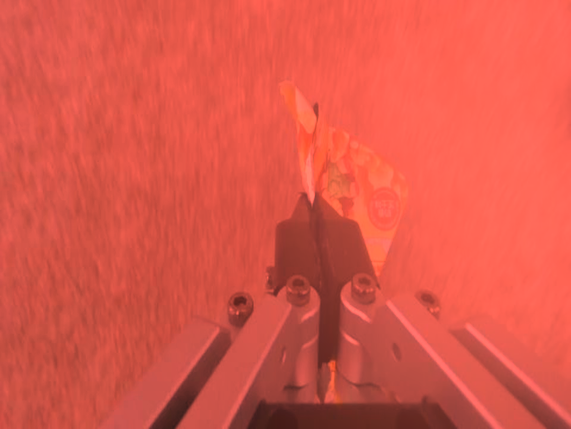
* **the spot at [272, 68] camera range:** 182 millimeters
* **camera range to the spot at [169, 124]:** 181 millimeters
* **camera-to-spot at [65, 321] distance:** 168 millimeters
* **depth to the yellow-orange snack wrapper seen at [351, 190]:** 154 millimeters
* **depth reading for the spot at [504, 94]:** 170 millimeters
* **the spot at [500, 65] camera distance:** 173 millimeters
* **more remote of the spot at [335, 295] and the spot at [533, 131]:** the spot at [533, 131]
